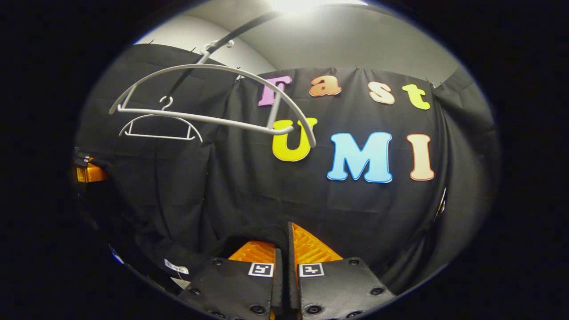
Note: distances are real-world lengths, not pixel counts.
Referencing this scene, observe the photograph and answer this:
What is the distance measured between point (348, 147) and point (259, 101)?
80.8cm

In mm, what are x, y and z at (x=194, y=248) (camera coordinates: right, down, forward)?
(-879, 924, 916)

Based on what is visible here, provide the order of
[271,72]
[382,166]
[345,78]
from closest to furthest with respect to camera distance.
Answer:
[382,166] < [345,78] < [271,72]

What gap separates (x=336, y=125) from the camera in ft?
2.487

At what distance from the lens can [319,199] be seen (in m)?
0.703

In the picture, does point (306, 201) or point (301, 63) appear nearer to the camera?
point (306, 201)

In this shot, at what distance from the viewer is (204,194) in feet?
3.470

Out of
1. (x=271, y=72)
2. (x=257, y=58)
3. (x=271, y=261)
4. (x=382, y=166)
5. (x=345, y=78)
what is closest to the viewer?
(x=271, y=261)

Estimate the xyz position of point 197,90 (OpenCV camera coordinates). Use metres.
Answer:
(-0.729, -0.688, 0.862)

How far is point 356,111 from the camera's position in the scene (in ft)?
2.366

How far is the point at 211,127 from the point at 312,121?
2.896 ft

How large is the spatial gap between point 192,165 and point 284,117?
0.874m

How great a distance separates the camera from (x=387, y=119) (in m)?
0.624

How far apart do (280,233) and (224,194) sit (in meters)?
1.011

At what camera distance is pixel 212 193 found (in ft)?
3.335

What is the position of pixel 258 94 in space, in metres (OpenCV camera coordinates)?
(-0.235, -0.660, 1.068)

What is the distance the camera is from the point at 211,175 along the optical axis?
1.052 meters

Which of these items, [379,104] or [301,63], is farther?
[301,63]

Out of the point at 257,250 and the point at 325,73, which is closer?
the point at 257,250

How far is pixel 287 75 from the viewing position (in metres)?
1.000

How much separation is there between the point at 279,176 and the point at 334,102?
63.2 cm

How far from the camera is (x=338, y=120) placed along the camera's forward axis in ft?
2.492

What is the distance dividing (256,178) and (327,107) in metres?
0.694
